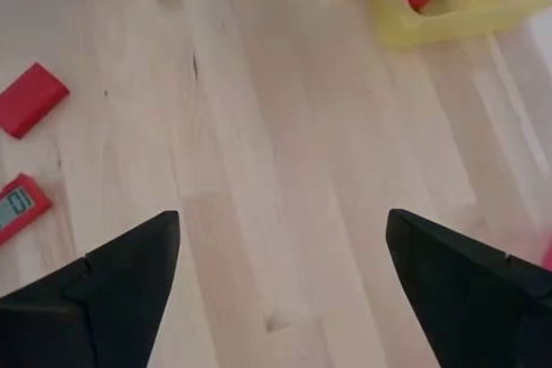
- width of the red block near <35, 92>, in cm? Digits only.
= 3.8
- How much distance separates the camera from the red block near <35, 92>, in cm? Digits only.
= 31.9
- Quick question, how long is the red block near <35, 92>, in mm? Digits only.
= 61
